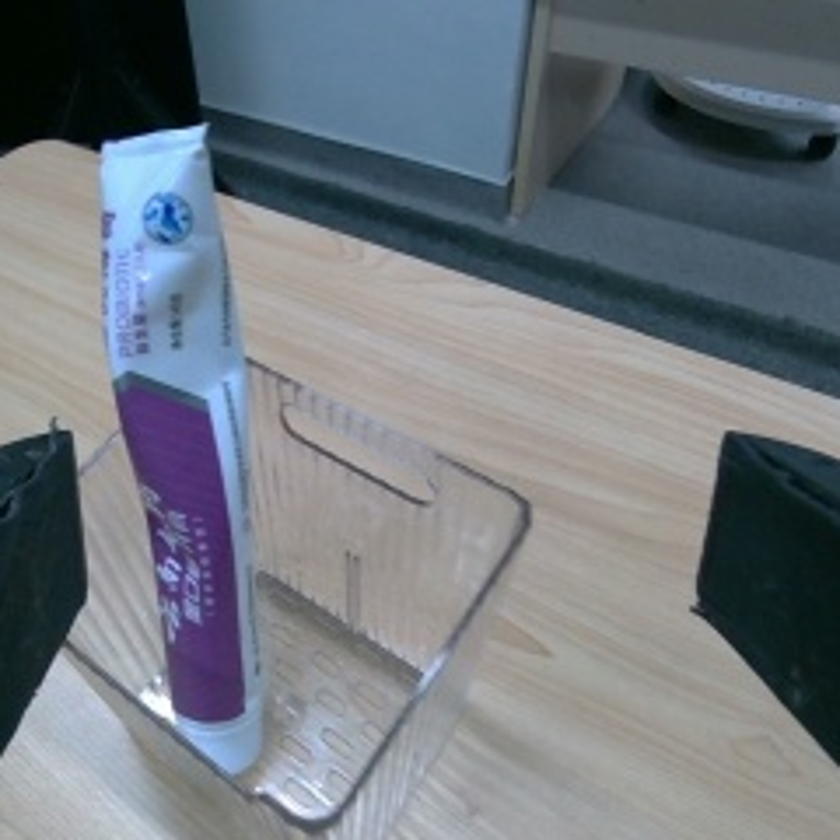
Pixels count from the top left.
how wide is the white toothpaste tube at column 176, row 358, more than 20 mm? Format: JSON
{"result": true}
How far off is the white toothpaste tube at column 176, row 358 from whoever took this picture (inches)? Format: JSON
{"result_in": 8.1}
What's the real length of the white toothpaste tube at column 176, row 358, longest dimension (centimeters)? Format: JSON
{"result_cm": 19.2}
